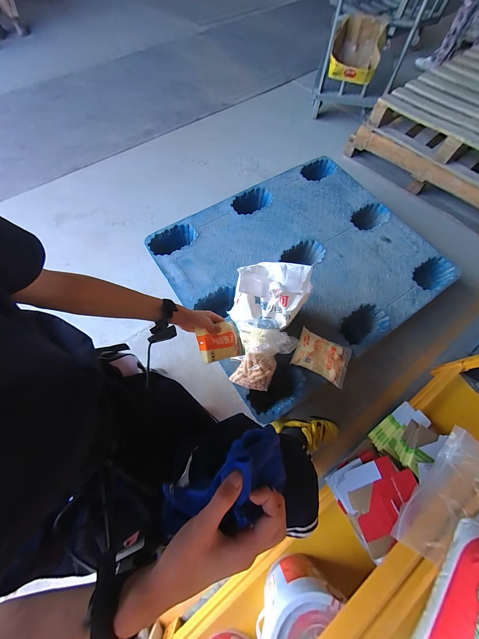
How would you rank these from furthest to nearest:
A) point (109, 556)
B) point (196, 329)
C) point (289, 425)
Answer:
point (289, 425)
point (196, 329)
point (109, 556)

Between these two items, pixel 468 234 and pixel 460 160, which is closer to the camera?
pixel 460 160

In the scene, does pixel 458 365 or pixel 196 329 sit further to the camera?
pixel 458 365

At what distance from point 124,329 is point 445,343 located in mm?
1827

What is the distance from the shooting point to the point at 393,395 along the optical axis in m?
1.14

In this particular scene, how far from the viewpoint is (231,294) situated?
106.6 centimetres

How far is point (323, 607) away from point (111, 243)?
1.97 m

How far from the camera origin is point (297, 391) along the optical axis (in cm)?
89.0

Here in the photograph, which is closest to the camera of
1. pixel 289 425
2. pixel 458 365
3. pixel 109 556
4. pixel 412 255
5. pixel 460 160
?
pixel 109 556

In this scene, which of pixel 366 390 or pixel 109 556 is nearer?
pixel 109 556

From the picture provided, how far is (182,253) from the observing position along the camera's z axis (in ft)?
3.62

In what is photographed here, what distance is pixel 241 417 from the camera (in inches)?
18.46

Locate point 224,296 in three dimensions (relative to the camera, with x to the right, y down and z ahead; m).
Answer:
(-0.072, -0.108, 1.071)

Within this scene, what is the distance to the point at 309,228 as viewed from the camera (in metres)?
1.19

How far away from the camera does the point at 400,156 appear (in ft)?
5.17

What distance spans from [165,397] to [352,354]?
797 millimetres

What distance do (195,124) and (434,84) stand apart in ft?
6.02

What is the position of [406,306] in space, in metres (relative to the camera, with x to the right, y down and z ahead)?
(0.761, -0.057, 1.036)

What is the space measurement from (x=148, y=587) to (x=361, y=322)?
1.16m

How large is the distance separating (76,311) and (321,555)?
1.05 meters

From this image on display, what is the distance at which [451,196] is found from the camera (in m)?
1.58

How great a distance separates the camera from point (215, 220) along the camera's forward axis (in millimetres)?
1190

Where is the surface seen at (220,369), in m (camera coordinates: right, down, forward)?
(-0.101, 0.260, 1.192)
